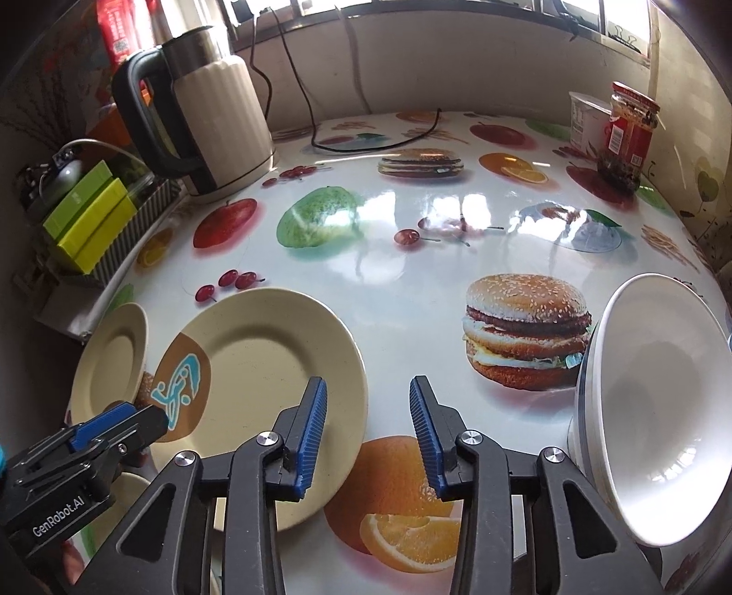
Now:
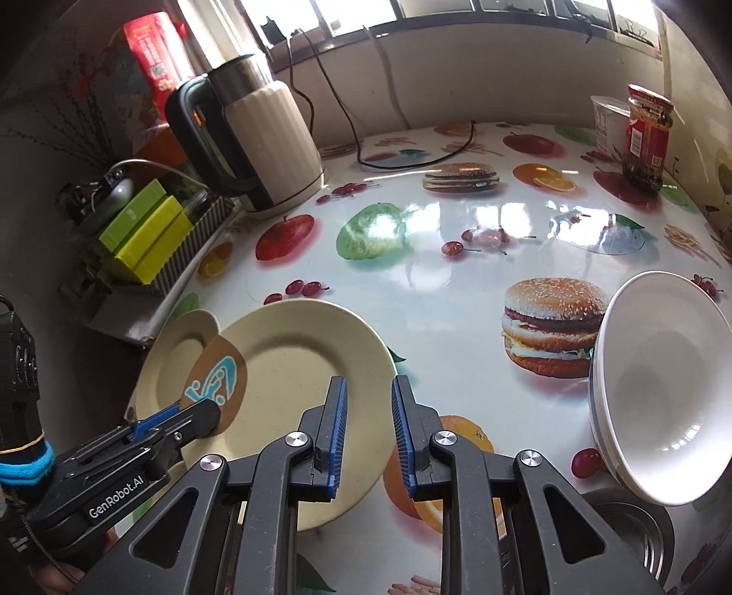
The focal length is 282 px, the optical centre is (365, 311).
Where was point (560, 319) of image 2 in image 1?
[531, 322]
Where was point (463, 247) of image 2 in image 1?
[419, 236]
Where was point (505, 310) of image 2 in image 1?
[468, 309]
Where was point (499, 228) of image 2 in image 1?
[460, 217]
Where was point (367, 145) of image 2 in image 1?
[324, 128]
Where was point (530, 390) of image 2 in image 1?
[495, 403]
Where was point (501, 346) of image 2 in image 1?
[463, 352]
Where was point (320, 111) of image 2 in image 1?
[278, 92]
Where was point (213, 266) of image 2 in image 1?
[152, 254]
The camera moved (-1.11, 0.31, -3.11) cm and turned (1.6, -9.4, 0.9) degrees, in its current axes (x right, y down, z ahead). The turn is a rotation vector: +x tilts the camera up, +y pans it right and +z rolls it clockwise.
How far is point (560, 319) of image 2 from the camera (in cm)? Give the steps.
In image 1: (531, 322)
Lens distortion: too large to triangulate
Depth ~ 16.5 cm
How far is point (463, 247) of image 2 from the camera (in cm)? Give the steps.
In image 1: (419, 236)
Lens distortion: small
With the camera's turn undone = (419, 236) rotated by (-1.6, 9.4, -0.9) degrees = (467, 240)
Disparity in y = 240 - 247 = -7 px, too small to triangulate
Depth ~ 23.2 cm
